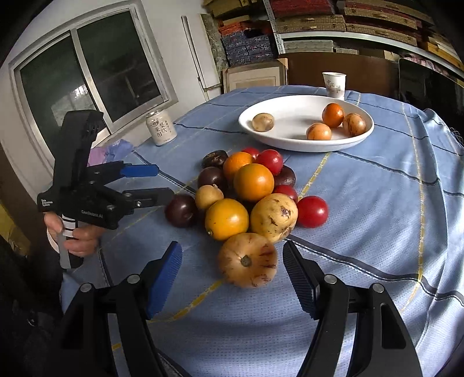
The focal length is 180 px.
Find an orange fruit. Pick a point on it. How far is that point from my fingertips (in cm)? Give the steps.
Where the fingertips would meet: at (234, 247), depth ≈ 12.9 cm
Orange fruit: at (253, 182), depth ≈ 15.7 cm
Ahead = object depth - fingertip depth = 15.7 - 12.9 = 2.8 cm
Right of the fingertips ≈ 1.7 cm
Down from the fingertips ≈ -5.0 cm
Total distance = √(ahead² + right² + down²) = √(2.8² + 1.7² + (-5.0)²) = 6.0 cm
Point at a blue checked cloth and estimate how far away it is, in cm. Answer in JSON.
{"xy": [385, 206], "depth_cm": 14.8}
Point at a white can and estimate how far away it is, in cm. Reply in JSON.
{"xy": [158, 122], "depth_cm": 39.1}
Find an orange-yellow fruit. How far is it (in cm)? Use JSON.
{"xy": [332, 114], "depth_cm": 25.2}
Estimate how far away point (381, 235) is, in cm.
12.9
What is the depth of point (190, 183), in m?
0.271
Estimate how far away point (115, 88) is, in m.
0.966
